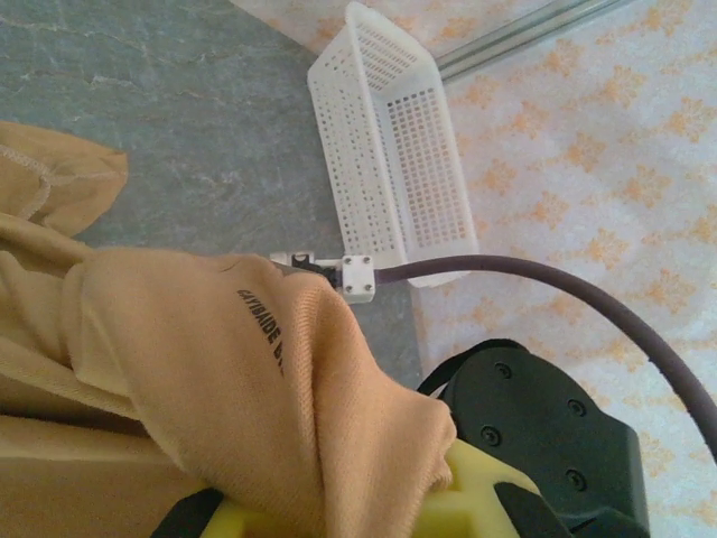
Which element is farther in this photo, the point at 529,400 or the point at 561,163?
the point at 561,163

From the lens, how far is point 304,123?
56.6cm

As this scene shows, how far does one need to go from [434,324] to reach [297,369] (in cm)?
70.1

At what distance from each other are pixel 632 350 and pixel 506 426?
0.573 metres

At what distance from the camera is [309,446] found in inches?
2.98

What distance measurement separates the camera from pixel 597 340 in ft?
2.043

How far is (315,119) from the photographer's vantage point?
0.588 metres

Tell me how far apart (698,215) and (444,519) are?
2.141 ft

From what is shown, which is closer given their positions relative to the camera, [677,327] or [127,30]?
[127,30]

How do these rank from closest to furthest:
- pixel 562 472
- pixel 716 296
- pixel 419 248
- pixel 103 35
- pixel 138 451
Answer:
pixel 562 472 < pixel 138 451 < pixel 103 35 < pixel 716 296 < pixel 419 248

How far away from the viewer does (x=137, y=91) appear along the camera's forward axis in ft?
1.245

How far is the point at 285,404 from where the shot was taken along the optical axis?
8.3 cm

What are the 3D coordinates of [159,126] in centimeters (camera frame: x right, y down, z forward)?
(-17.3, -12.9, 39.2)

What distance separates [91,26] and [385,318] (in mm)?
473

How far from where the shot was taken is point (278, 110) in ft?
1.735

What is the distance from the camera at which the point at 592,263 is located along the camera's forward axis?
2.047 feet

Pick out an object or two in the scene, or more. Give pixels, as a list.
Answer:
- purple cable (538, 275)

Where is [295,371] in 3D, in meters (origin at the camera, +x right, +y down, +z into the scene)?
(-0.011, 0.020, 0.085)
